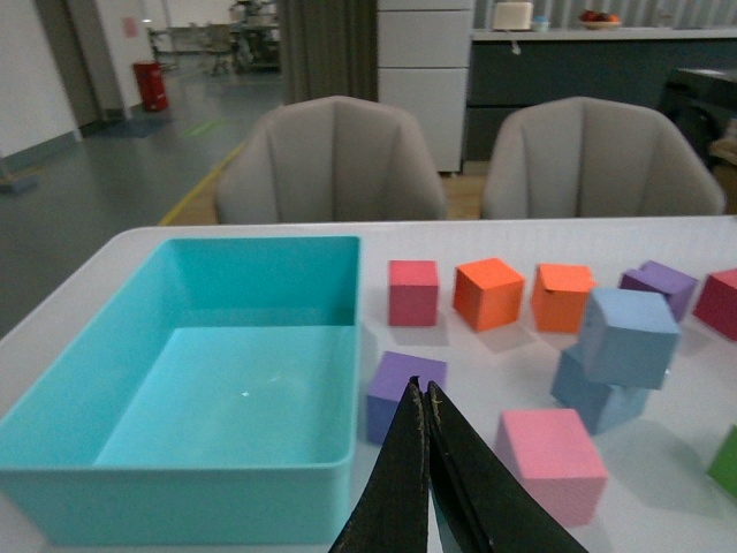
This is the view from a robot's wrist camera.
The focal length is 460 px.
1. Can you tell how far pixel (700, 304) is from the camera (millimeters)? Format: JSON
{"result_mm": 561}
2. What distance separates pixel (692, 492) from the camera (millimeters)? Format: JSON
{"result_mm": 370}
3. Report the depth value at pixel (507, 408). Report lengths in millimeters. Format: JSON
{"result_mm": 451}
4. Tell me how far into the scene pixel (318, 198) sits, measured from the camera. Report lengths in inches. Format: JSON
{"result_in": 40.7}
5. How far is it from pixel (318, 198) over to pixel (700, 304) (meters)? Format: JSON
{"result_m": 0.737}
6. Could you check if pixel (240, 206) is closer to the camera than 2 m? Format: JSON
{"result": true}
